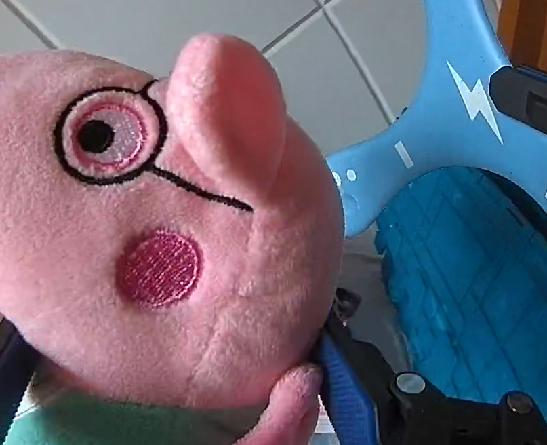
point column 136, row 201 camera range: 7.5 centimeters
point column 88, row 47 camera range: 60.9 centimeters
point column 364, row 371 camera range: 8.7 centimeters
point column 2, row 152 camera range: 6.7 centimeters
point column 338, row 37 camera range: 73.8 centimeters
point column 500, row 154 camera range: 14.3 centimeters
